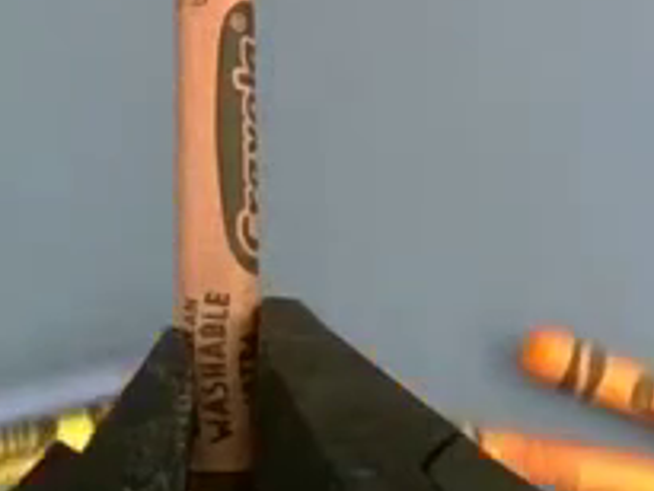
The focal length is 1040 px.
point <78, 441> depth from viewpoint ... 0.167 m
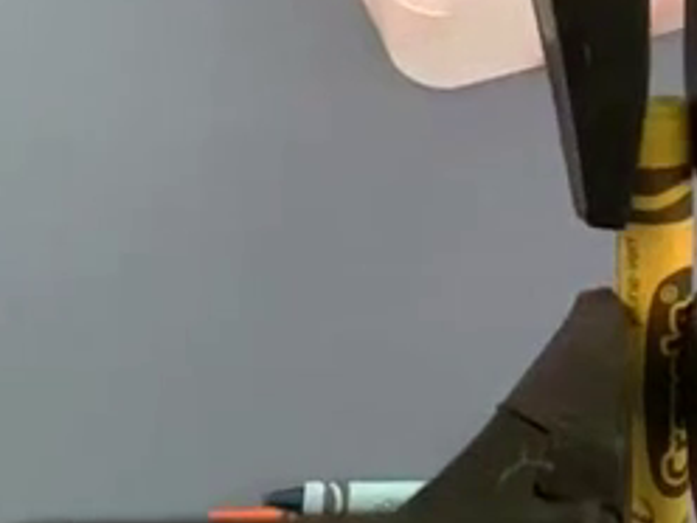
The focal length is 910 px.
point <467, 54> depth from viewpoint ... 0.301 m
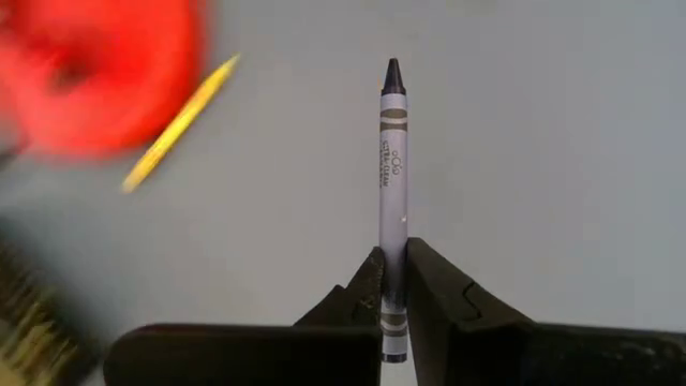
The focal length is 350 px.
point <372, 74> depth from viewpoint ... 0.188 m
